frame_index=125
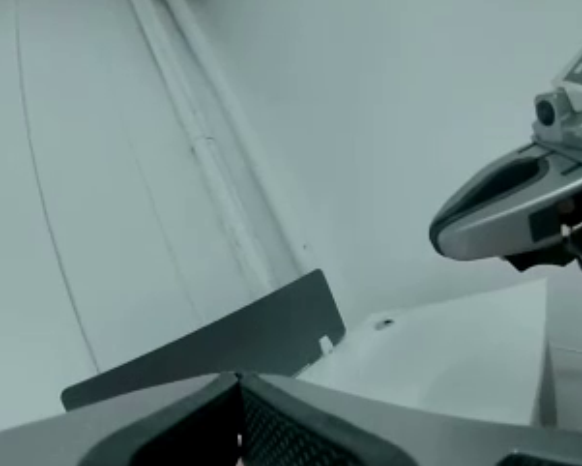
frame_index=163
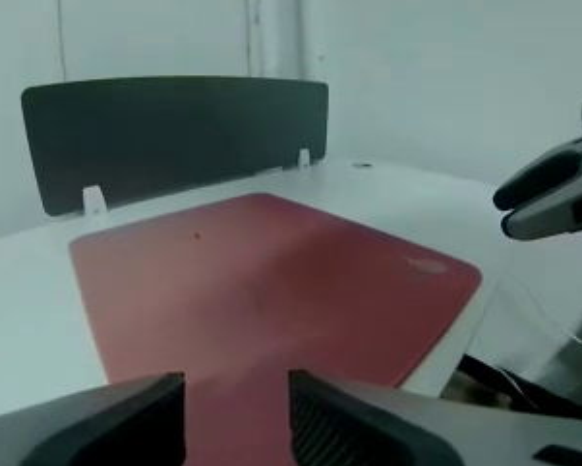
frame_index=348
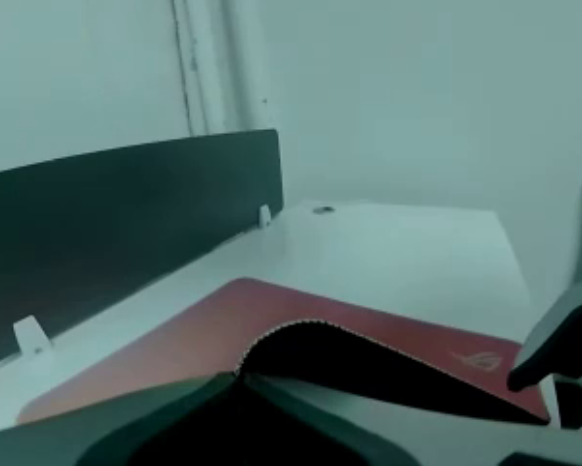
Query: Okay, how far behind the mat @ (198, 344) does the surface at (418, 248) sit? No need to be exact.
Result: 0.25 meters
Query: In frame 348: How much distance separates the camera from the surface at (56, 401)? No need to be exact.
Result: 0.23 meters
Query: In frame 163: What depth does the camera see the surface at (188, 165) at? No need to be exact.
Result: 0.60 meters
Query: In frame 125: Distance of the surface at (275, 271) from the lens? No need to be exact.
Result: 0.99 meters
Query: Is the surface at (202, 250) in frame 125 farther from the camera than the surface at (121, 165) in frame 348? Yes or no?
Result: Yes
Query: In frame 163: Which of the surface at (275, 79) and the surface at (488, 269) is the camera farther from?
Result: The surface at (275, 79)
